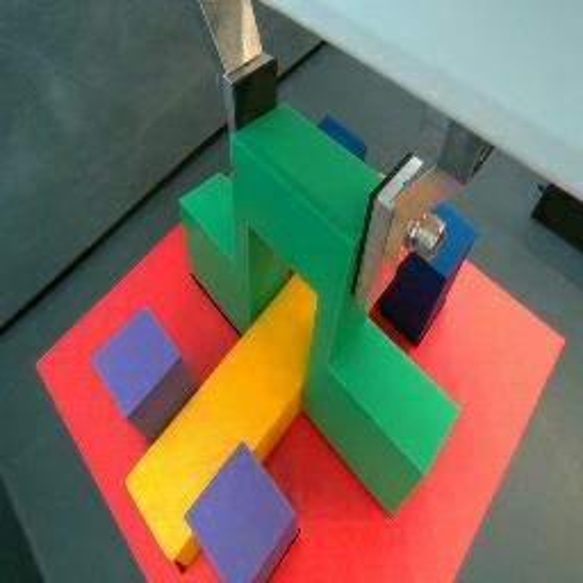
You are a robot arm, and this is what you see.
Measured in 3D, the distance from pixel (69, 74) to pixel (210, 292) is 0.207 m.
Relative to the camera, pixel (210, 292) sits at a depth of 0.225 m.
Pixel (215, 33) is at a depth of 0.133 m.
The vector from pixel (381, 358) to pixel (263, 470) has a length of 0.068 m.
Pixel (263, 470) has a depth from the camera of 0.136 m.
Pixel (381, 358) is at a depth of 0.168 m.
